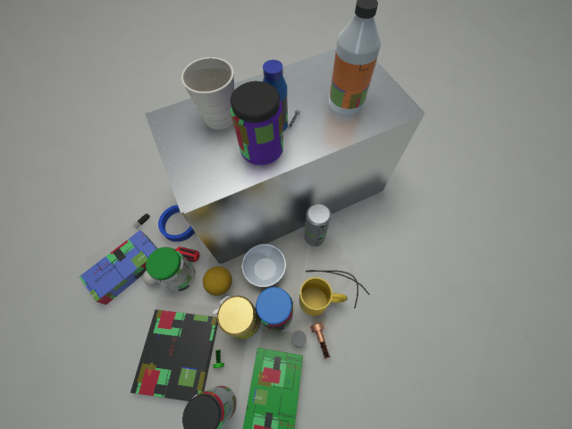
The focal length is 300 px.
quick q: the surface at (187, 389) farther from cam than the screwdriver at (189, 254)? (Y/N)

N.

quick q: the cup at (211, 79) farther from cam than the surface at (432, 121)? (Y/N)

N.

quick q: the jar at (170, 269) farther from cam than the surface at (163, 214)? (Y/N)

N.

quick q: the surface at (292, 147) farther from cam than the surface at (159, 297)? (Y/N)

N.

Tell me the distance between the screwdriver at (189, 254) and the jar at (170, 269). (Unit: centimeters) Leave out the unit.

11

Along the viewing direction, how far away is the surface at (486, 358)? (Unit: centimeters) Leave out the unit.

63

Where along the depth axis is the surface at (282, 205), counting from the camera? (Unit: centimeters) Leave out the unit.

61

